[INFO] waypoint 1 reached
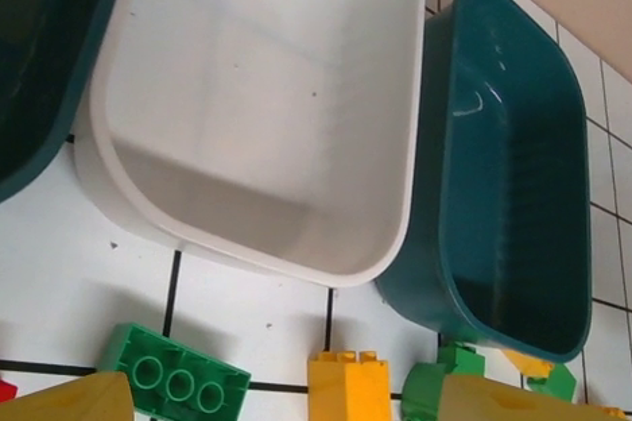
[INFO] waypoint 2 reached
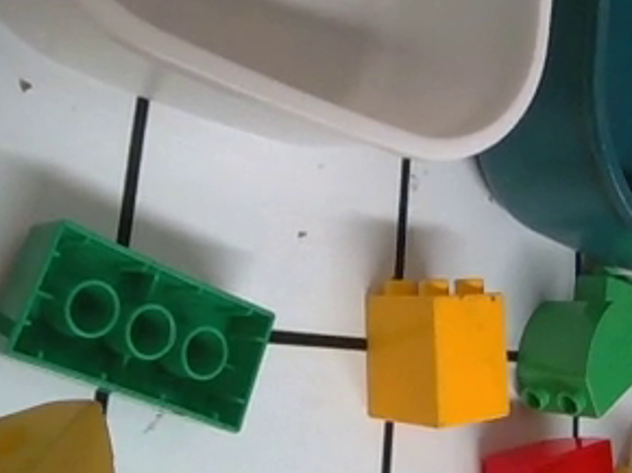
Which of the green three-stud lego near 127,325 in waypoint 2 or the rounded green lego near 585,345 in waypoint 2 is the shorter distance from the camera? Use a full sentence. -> Of the green three-stud lego near 127,325 in waypoint 2 and the rounded green lego near 585,345 in waypoint 2, the shallower in depth is the green three-stud lego.
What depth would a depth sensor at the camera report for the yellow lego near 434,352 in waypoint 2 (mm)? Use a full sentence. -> The depth of the yellow lego near 434,352 in waypoint 2 is 255mm.
